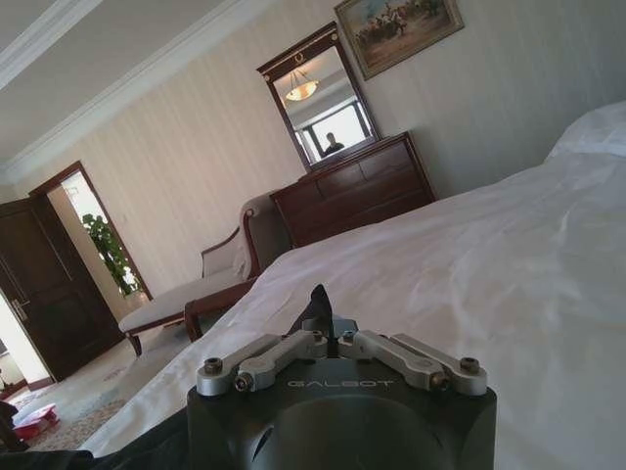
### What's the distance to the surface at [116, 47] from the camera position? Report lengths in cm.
309.0 cm

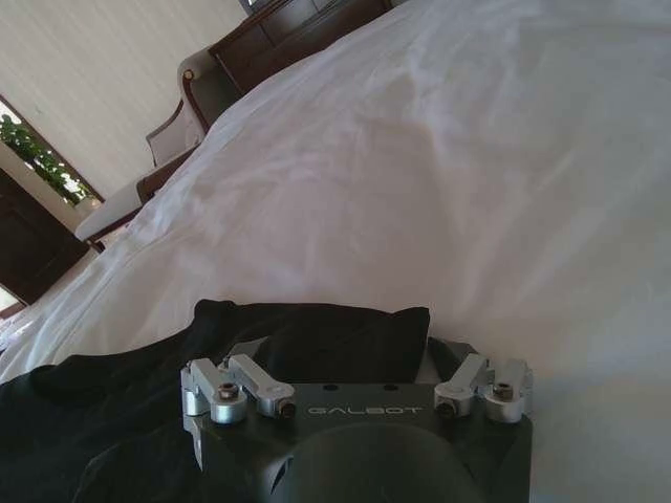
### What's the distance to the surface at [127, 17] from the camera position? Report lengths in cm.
308.9 cm

